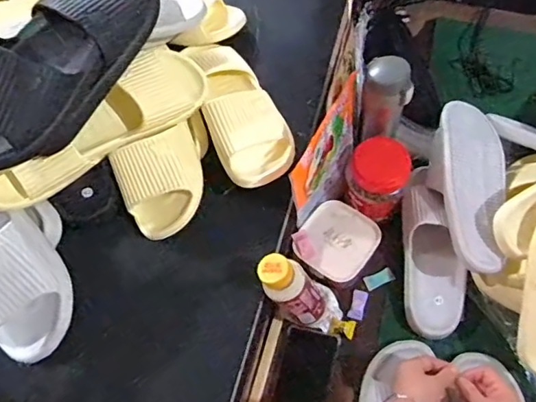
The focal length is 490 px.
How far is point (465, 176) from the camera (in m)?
0.711
